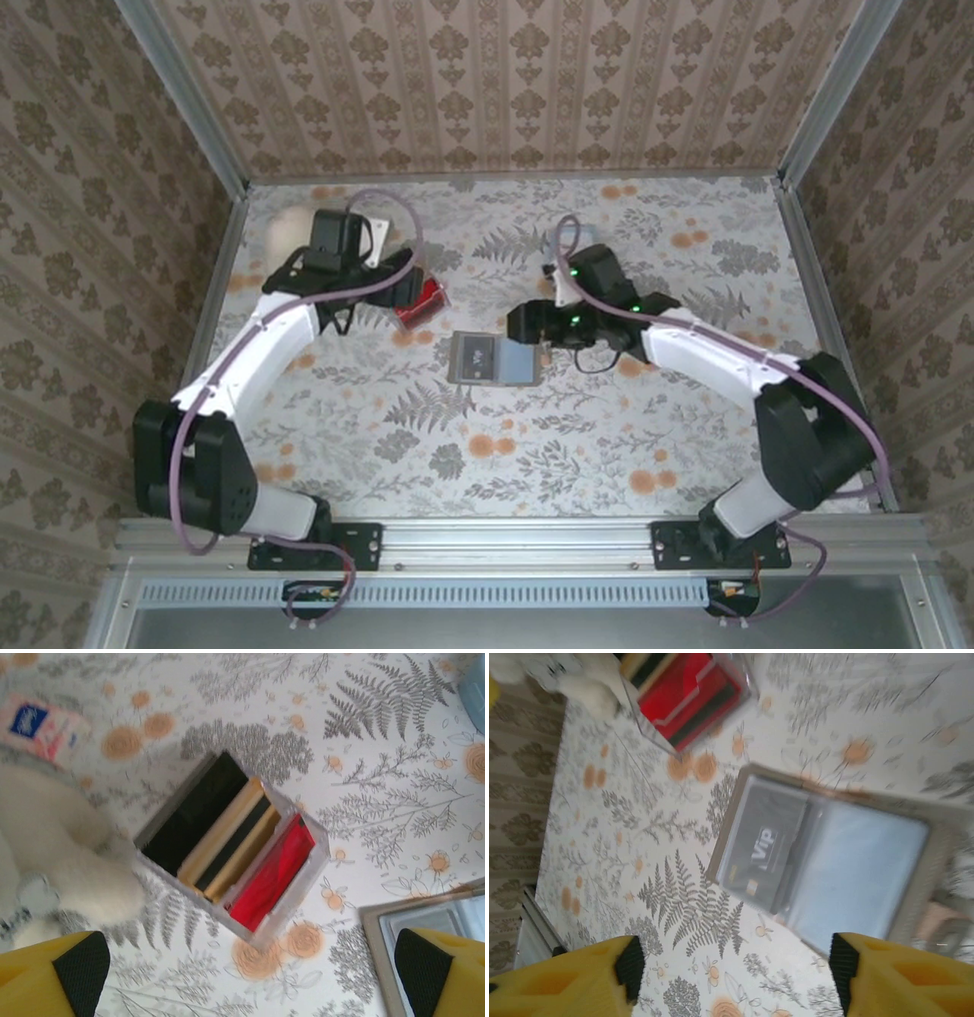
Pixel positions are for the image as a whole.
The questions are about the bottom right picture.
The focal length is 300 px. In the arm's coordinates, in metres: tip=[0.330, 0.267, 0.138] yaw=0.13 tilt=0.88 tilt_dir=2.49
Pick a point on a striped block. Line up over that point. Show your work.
Striped block: at (690, 694)
Spot straight below the gripper: (857, 910)
Gap right in the picture ≈ -0.111 m
Gap up in the picture ≈ 0.172 m
Picture right, in the arm's axes = (cos(yaw), sin(yaw)) = (cos(0.13), sin(0.13)) = (0.992, 0.130)
Picture up, in the arm's axes = (-sin(yaw), cos(yaw)) = (-0.130, 0.992)
Move = gap right · picture right + gap up · picture up = -0.111 · (0.992, 0.130) + 0.172 · (-0.130, 0.992) = (-0.132, 0.156) m
New position = tip + move = (0.330, 0.267) + (-0.132, 0.156) = (0.198, 0.423) m
Length of the move = √((-0.132)² + 0.156²) = 0.204 m
Lined up already (within 0.02 m)? 0.204 ≥ 0.02, so no
